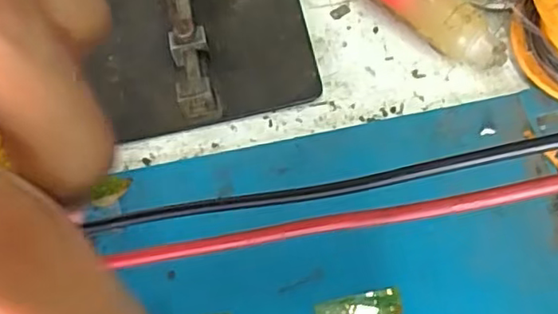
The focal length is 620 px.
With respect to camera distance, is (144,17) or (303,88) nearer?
(303,88)

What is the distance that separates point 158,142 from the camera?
203 millimetres

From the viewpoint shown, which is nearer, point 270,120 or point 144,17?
point 270,120

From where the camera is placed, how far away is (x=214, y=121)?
0.203 meters

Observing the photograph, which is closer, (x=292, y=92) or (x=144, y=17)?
(x=292, y=92)

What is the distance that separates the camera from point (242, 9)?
22.1 cm

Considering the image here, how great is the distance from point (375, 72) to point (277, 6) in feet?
0.144

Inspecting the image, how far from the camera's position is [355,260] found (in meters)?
0.179

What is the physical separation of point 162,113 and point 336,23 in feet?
0.222

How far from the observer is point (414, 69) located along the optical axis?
20.4cm

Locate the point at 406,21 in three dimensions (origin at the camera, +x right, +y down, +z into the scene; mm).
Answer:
(43, -46, 203)

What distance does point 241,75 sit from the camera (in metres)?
0.208

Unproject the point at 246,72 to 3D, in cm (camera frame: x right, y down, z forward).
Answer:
(-1.1, -2.9, 20.8)

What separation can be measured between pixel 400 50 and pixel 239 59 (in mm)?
55

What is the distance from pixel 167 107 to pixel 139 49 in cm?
2.6

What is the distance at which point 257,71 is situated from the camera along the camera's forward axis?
0.207 metres

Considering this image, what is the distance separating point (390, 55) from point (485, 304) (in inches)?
3.41

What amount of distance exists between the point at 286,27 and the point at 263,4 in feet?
0.048

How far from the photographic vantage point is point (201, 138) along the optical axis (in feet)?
0.662

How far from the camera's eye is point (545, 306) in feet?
0.554

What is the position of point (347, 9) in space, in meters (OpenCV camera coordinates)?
(0.025, -0.053, 0.218)
